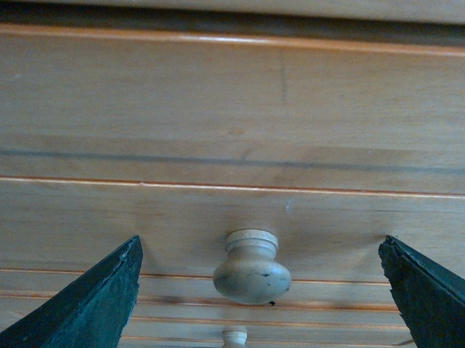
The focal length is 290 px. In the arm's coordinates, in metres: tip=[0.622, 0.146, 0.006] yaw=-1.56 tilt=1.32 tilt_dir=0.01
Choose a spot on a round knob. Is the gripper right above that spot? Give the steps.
Round knob: pixel (251, 278)
Where the gripper would land: (255, 242)
Gap right in the picture ≈ -0.003 m
Gap up in the picture ≈ -0.018 m
Picture right, in the arm's axes = (cos(yaw), sin(yaw)) = (cos(-1.56), sin(-1.56)) = (0.011, -1.000)
Picture up, in the arm's axes = (-sin(yaw), cos(yaw)) = (1.000, 0.011)
Move = gap right * picture right + gap up * picture up = -0.003 * (0.011, -1.000) + (-0.018) * (1.000, 0.011) = (-0.018, 0.003) m
Goal = tip + move = (0.622, 0.146) + (-0.018, 0.003) = (0.604, 0.149) m
Distance to move = sqrt((-0.018)^2 + 0.003^2) = 0.018 m
Lined up (within 0.02 m)? 0.018 < 0.02, so yes
